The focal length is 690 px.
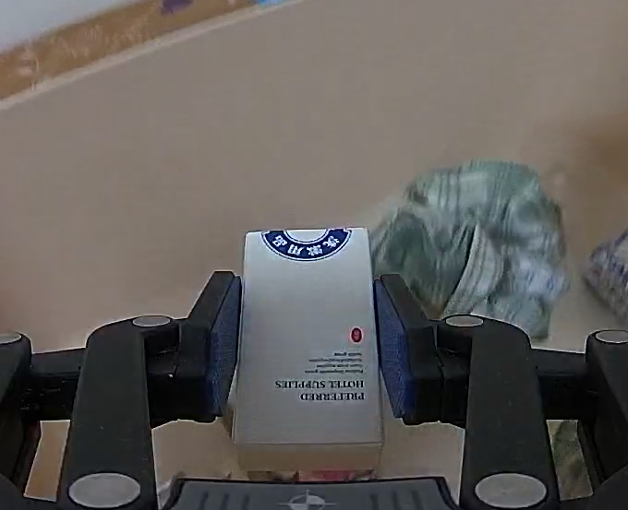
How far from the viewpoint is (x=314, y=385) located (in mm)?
137

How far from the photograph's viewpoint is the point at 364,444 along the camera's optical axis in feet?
0.423

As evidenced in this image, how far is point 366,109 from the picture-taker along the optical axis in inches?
10.16

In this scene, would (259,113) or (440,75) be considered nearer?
(259,113)

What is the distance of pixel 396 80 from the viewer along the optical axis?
0.838ft

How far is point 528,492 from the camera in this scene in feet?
0.217

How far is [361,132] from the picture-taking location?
264 millimetres

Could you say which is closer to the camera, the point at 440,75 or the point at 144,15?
the point at 440,75

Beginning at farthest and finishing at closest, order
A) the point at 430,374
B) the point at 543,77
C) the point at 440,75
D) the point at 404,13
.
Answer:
the point at 543,77
the point at 440,75
the point at 404,13
the point at 430,374

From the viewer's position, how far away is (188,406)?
4.22 inches

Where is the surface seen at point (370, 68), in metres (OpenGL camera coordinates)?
(0.021, 0.068, -0.247)

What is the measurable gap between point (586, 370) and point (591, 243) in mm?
208

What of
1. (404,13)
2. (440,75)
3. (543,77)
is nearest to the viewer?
(404,13)

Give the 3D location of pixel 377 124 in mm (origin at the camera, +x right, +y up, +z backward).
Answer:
(25, 51, -265)

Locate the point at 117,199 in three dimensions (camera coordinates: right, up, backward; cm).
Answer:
(-6.8, 1.8, -23.3)

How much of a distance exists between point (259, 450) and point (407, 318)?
0.040 m

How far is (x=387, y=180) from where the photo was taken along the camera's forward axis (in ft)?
0.942

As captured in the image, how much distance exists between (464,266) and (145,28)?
0.997ft

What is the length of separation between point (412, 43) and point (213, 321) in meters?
0.165

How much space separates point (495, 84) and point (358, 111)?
0.219 feet

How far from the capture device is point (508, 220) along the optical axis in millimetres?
255

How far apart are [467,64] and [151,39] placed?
245 millimetres

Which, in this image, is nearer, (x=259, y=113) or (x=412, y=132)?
(x=259, y=113)
